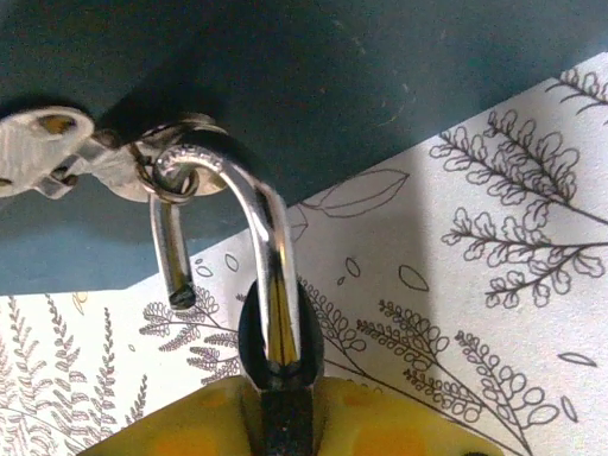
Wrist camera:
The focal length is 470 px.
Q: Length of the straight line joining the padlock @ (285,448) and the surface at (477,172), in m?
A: 0.058 meters
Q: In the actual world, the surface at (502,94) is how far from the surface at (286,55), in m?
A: 0.042 meters
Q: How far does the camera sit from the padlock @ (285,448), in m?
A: 0.072 meters
